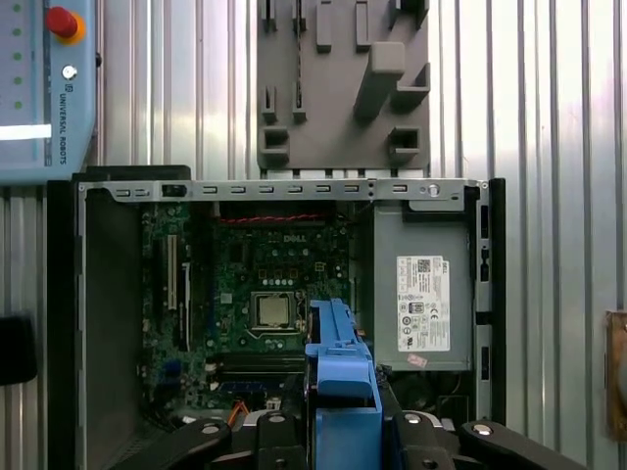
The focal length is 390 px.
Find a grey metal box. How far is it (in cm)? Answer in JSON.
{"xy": [422, 285], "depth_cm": 31.5}
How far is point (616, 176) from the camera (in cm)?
47.2
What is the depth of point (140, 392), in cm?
44.3
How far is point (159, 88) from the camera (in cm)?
47.1
